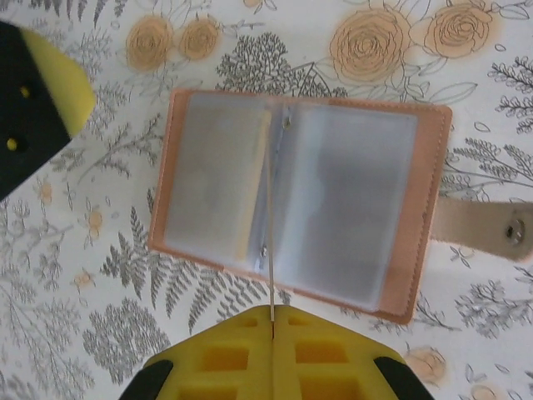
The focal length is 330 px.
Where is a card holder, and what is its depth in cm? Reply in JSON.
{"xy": [356, 166], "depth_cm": 16.8}
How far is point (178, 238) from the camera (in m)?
0.206
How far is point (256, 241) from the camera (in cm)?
18.7
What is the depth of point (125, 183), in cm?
22.5
